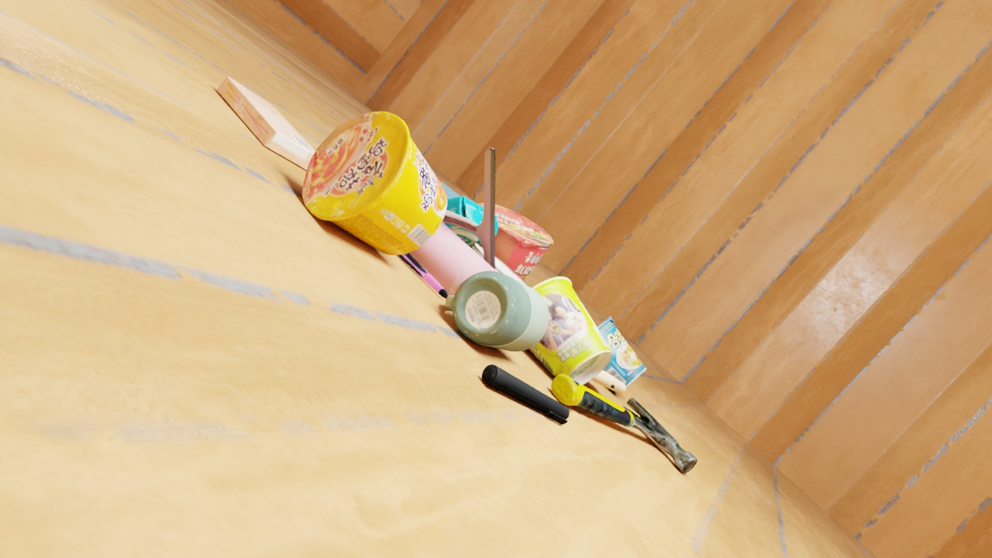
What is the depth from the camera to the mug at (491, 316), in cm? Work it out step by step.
Edge pixels: (446, 307), (548, 307)
Physical size parallel to the image plane ~ 11.7 cm
Size in the image = 548 - 446 = 102 px
Focal length ~ 710 px
Distance = focal length * physical size / size in the image = 710 * 11.7 / 102 = 81.4 cm
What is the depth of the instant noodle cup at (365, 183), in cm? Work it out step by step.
Edge pixels: (315, 151), (443, 220)
Physical size parallel to the image plane ~ 16.2 cm
Size in the image = sqrt((443 - 315)**2 + (220 - 151)**2) = 145 px
Distance = focal length * physical size / size in the image = 710 * 16.2 / 145 = 79.3 cm
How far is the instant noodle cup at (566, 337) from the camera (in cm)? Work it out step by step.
Edge pixels: (533, 286), (588, 381)
Physical size parallel to the image plane ~ 14.8 cm
Size in the image = sqrt((588 - 533)**2 + (381 - 286)**2) = 110 px
Distance = focal length * physical size / size in the image = 710 * 14.8 / 110 = 95.5 cm
